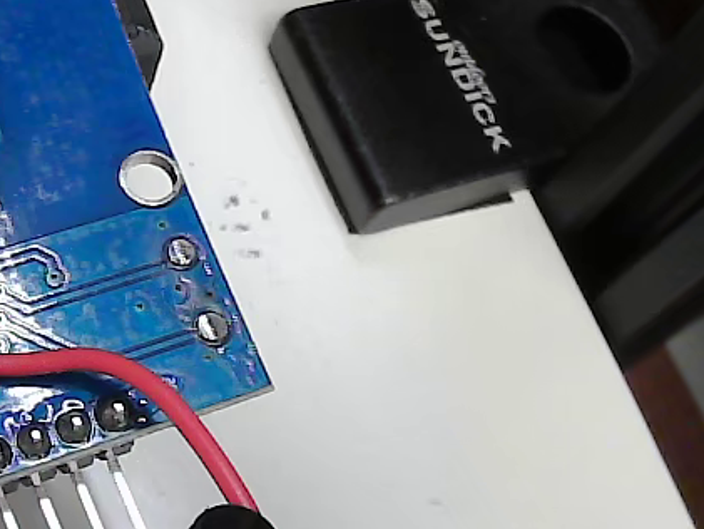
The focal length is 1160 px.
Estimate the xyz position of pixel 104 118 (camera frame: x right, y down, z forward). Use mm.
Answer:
(-32, -19, 145)

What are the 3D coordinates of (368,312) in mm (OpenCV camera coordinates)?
(3, 9, 230)

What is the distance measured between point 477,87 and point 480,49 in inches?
0.44

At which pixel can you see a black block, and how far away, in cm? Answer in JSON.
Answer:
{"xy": [423, 87], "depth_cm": 24.1}

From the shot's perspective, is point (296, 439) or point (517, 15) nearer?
point (296, 439)

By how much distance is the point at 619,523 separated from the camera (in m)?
0.230

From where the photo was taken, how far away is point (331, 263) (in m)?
0.232

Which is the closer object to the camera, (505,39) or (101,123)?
(101,123)

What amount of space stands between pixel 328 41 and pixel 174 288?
0.365 ft

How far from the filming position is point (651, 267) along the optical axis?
0.232 meters

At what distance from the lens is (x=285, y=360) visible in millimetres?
219

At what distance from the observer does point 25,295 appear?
0.433 ft

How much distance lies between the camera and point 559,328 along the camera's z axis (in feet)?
0.803

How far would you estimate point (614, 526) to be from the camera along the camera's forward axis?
0.229 metres

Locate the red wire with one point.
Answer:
[168, 390]

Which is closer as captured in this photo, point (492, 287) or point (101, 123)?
point (101, 123)

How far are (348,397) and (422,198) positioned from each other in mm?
42

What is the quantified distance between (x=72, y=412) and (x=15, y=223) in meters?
0.025

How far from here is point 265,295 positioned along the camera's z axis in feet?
0.732
